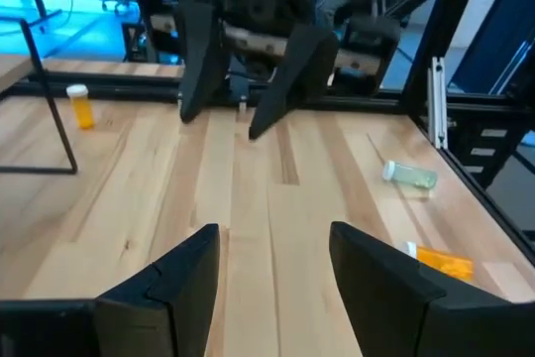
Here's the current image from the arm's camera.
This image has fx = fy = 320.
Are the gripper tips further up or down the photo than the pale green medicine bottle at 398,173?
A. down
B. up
A. down
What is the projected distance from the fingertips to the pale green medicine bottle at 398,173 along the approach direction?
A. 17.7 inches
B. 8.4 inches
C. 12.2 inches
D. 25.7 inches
C. 12.2 inches
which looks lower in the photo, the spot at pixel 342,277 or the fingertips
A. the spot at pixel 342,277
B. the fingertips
A. the spot at pixel 342,277
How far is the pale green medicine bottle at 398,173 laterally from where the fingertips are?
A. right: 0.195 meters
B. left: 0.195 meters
A. right: 0.195 meters
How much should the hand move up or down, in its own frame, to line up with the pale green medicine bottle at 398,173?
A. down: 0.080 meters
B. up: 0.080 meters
A. down: 0.080 meters
